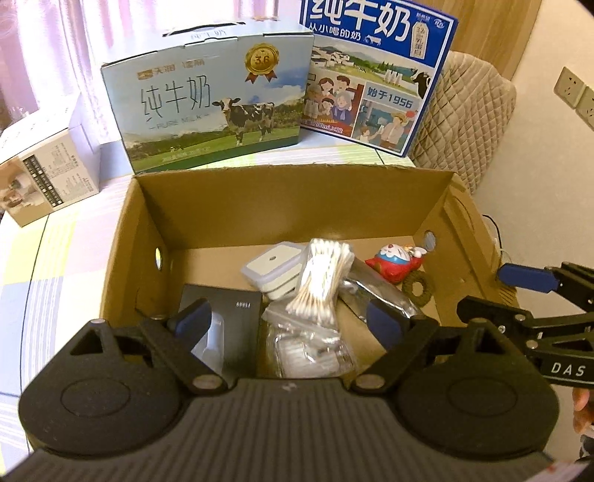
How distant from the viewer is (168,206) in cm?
25.4

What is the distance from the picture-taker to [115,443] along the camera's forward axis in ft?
0.111

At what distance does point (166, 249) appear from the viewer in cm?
31.2

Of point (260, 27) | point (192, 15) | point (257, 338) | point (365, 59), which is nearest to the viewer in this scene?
point (257, 338)

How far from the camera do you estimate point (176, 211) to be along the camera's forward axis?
10.29 inches

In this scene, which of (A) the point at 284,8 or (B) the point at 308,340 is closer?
(B) the point at 308,340

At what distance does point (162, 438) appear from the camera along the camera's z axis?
39mm

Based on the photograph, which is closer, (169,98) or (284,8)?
(169,98)

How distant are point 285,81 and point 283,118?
0.065 m

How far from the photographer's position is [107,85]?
238 millimetres

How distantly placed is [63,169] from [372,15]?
492mm

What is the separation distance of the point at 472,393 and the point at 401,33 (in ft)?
1.387

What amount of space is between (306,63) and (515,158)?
71.1 centimetres

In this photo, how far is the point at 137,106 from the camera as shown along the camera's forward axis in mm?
282

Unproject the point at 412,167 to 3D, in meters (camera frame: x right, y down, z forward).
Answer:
(0.124, -0.069, 0.254)

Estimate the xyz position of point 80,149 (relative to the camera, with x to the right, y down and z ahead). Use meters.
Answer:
(-0.300, -0.125, 0.300)

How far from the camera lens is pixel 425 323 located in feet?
0.298

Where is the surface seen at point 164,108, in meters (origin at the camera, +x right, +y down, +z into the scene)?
(-0.161, -0.164, 0.303)

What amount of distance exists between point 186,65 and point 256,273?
10.12 inches

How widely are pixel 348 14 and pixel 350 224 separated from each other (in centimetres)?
30.4

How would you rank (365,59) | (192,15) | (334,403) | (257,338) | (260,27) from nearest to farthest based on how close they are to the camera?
(334,403)
(257,338)
(260,27)
(365,59)
(192,15)

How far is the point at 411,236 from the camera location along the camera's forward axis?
14.39 inches
